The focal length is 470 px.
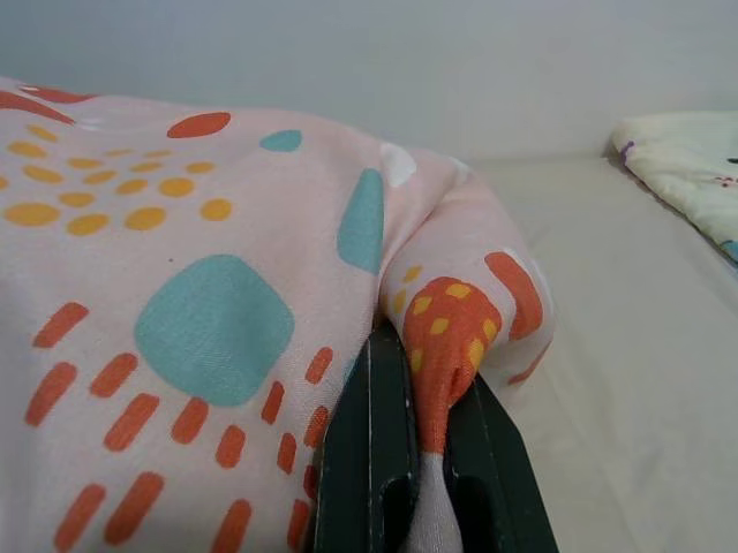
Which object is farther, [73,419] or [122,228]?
[122,228]

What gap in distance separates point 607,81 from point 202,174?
91.4cm

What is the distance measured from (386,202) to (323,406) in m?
0.06

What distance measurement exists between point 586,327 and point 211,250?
0.55 meters

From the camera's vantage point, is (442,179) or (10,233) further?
(442,179)

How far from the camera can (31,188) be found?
9.5 centimetres

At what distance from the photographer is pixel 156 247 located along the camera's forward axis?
8.7 cm

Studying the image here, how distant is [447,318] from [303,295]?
30 mm

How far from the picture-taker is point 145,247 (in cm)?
8.6

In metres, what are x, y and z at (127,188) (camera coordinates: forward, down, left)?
(0.103, -0.018, 0.054)

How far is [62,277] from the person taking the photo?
0.08 metres

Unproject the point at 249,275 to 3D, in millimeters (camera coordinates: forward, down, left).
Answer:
(89, 1, 23)

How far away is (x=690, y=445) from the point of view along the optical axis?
43.4 centimetres

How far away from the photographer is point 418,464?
0.219 ft

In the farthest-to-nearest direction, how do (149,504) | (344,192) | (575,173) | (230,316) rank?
(575,173)
(344,192)
(230,316)
(149,504)

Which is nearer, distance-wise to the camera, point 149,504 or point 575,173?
point 149,504

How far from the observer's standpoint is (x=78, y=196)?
9.7cm

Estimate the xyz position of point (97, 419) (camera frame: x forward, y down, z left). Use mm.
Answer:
(65, 21, 38)

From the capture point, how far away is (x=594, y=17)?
774mm

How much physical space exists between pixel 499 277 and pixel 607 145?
0.95 m

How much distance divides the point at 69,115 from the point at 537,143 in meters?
0.88

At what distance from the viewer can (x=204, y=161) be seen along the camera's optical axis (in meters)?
0.12

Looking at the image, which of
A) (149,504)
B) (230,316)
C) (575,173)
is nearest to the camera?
(149,504)
